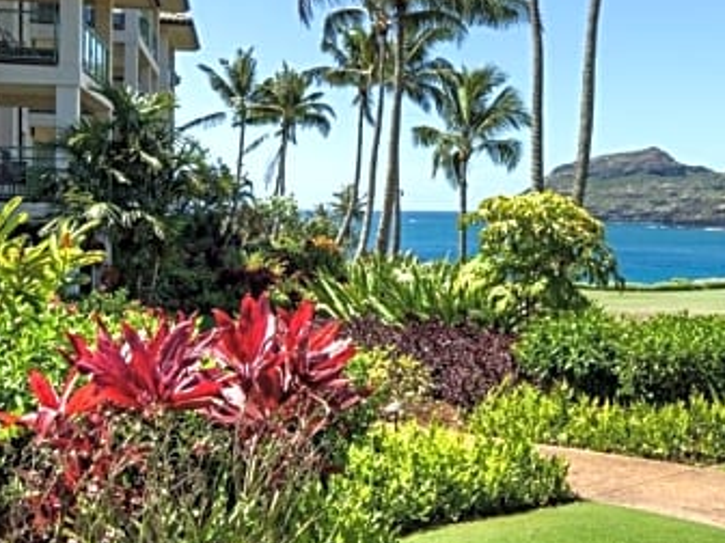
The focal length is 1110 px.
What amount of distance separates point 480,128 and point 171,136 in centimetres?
3381

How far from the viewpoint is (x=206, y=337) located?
16.9 feet

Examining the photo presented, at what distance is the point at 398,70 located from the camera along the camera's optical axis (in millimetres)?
32329

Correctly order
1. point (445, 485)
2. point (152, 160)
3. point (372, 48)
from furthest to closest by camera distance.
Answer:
point (372, 48), point (152, 160), point (445, 485)

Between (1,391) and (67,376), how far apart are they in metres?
0.45

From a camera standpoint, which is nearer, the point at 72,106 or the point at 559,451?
the point at 559,451

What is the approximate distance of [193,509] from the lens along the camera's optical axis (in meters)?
4.52

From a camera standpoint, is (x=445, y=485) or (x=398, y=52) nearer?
(x=445, y=485)

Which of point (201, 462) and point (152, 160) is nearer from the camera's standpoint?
point (201, 462)

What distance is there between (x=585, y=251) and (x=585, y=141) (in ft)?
27.4

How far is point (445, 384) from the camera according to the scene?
11619 millimetres

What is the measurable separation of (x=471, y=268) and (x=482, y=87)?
39072 millimetres

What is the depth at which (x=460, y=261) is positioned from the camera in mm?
15930

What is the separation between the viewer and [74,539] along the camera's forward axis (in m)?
4.17

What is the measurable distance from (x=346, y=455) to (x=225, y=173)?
14.2 metres

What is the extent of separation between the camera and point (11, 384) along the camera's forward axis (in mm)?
4920

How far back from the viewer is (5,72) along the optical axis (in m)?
21.9

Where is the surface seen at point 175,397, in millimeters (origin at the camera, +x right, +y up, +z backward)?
(-675, -467, -4487)

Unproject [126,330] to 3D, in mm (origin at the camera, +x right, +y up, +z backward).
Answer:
(-871, -214, -4554)

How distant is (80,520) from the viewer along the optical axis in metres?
4.22

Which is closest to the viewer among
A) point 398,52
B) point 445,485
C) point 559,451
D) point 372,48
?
point 445,485

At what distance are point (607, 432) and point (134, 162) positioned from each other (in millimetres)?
12066

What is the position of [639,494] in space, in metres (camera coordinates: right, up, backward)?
(2.01, -1.62, -7.97)
